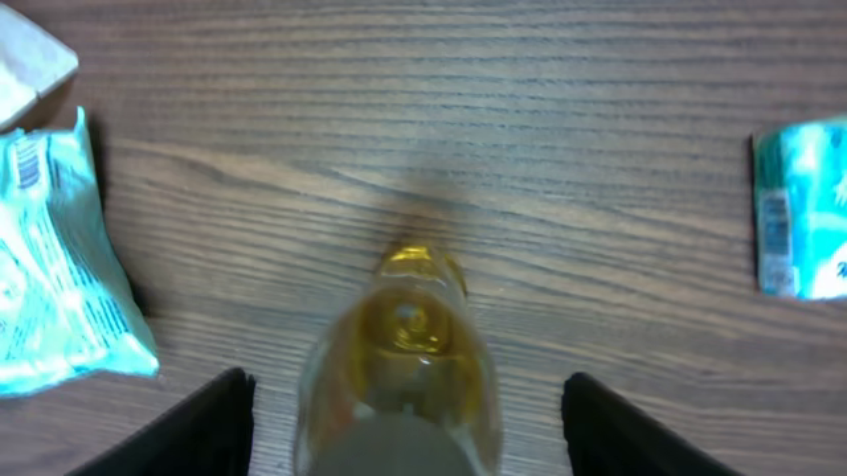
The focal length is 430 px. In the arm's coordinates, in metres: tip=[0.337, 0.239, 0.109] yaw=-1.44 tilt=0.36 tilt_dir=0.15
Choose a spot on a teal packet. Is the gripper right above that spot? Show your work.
Teal packet: at (801, 151)
Where the gripper would land: (422, 290)
Offset right in the image ~ 0.156 m
Offset up in the image ~ 0.065 m
Image right, in the arm's axes = (cos(yaw), sin(yaw)) = (cos(-1.44), sin(-1.44)) = (0.130, -0.991)
Image up, in the arm's axes = (-sin(yaw), cos(yaw)) = (0.991, 0.130)
Move = offset right * image right + offset up * image up = 0.156 * (0.130, -0.991) + 0.065 * (0.991, 0.130) = (0.085, -0.146) m
Target = tip + move = (0.337, 0.239) + (0.085, -0.146) = (0.422, 0.093) m
Length of the move = sqrt(0.085**2 + (-0.146)**2) = 0.169 m
Lined up (within 0.02 m)? 0.169 >= 0.02, so no
